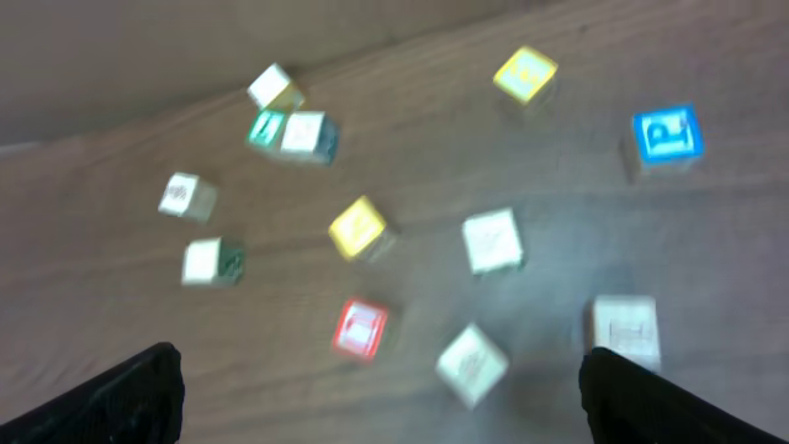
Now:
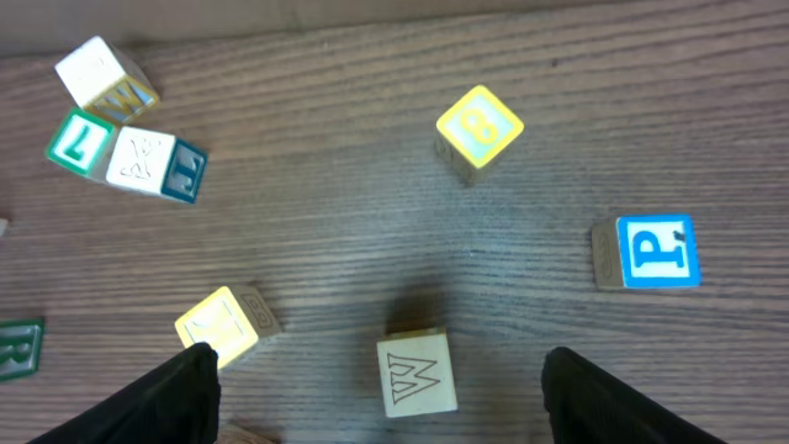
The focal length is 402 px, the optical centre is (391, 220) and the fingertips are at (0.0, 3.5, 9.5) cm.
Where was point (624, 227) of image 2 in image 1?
[639, 122]
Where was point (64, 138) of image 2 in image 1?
[256, 127]
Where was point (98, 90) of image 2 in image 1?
[274, 96]
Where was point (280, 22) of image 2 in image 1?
[381, 40]
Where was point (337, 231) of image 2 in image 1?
[431, 168]
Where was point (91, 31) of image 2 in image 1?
[267, 63]
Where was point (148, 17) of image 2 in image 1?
[301, 48]
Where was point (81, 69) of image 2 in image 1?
[266, 83]
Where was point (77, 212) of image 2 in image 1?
[260, 179]
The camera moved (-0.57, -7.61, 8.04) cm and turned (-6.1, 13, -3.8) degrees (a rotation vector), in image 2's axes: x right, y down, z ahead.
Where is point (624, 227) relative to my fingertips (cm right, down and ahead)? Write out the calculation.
Match in image 1: (639, 122)
Lens distortion: small
Corrected for the turn = (639, 122) rotated by (6.1, -13, 3.8) degrees = (538, 101)
Disparity in y = 101 - 227 = -126 px
Pixels from centre = 101 - 220 = -119 px
Depth = (focal length * move down - pixels from centre * move ahead) / disparity = (402 * (-7.61) - (-119) * 8.04) / (-126) = (-3059.22 - (-956.76)) / (-126) = -2102.46 / (-126) = 16.7 cm
Right of the camera = (x - centre x) * depth / focal length = (624 - 391) * 16.7 / 402 = 9.7 cm
Down from the camera = (y - centre y) * depth / focal length = (227 - 220) * 16.7 / 402 = 0.3 cm
Offset = (right, down, depth) - fingertips = (9.7, 0.3, 16.7) - (0.0, 3.5, 9.5) = (9.7, -3.2, 7.2) cm
Is that point where the fingertips would close? no
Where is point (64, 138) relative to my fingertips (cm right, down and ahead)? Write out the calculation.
Match in image 1: (256, 127)
Lens distortion: small
Corrected for the turn = (256, 127) rotated by (6.1, -13, 3.8) degrees = (146, 53)
Disparity in y = 53 - 138 = -85 px
Pixels from centre = 53 - 220 = -167 px
Depth = (focal length * move down - pixels from centre * move ahead) / disparity = (402 * (-7.61) - (-167) * 8.04) / (-85) = (-3059.22 - (-1342.68)) / (-85) = -1716.54 / (-85) = 20.2 cm
Right of the camera ≈ -16.7 cm
Down from the camera ≈ -4.2 cm
Offset = (right, down, depth) - fingertips = (-16.7, -4.2, 20.2) - (0.0, 3.5, 9.5) = (-16.7, -7.7, 10.7) cm
Is that point where the fingertips would close? no
